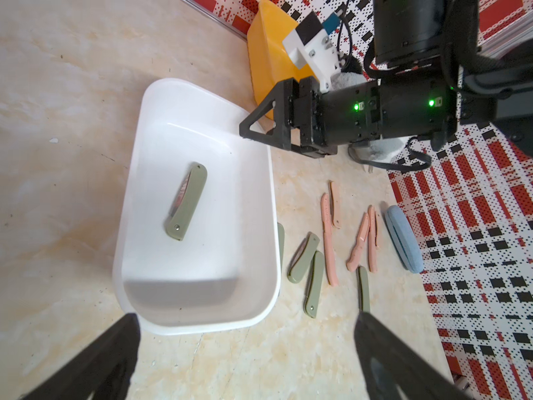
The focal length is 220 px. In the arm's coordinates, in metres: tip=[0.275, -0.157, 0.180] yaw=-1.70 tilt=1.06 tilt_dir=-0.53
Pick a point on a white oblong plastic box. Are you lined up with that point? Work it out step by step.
White oblong plastic box: pixel (203, 284)
Spot straight below the gripper: (165, 321)
Gap right in the image ≈ 0.058 m
Gap up in the image ≈ 0.036 m
Image right, in the arm's axes = (cos(yaw), sin(yaw)) = (cos(-1.70), sin(-1.70)) = (-0.129, -0.992)
Image up, in the arm's axes = (-sin(yaw), cos(yaw)) = (0.992, -0.129)
Move = gap right · image right + gap up · image up = 0.058 · (-0.129, -0.992) + 0.036 · (0.992, -0.129) = (0.028, -0.062) m
Goal = tip + move = (0.275, -0.157) + (0.028, -0.062) = (0.303, -0.219) m
Distance to move = √(0.028² + (-0.062)²) = 0.068 m
Lined up (within 0.02 m)? 0.068 ≥ 0.02, so no
